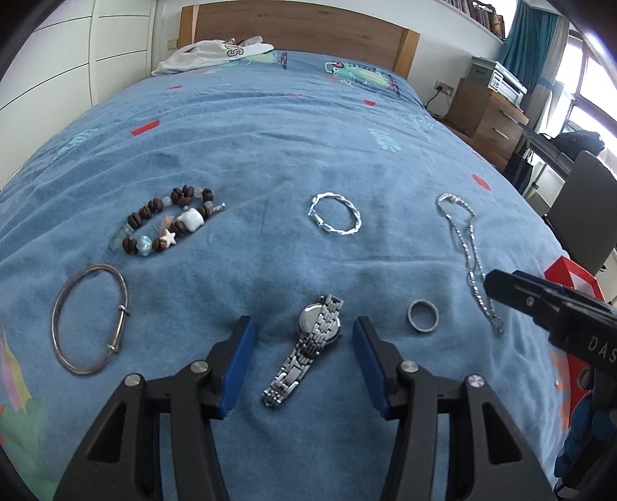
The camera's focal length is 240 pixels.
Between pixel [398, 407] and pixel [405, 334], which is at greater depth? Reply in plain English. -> I'd go with pixel [405, 334].
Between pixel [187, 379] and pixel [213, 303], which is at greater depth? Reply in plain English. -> I'd go with pixel [213, 303].
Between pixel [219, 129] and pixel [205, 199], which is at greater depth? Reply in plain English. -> I'd go with pixel [219, 129].
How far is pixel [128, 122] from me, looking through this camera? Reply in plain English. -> I'd estimate 0.246 metres.
